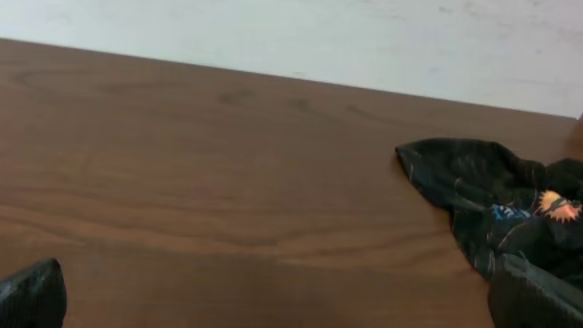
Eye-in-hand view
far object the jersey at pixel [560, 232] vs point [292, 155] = point [292, 155]
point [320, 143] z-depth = 19.1 inches
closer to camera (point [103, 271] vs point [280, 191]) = point [103, 271]
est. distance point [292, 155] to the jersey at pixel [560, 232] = 9.9 inches
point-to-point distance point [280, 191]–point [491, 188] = 8.5 inches
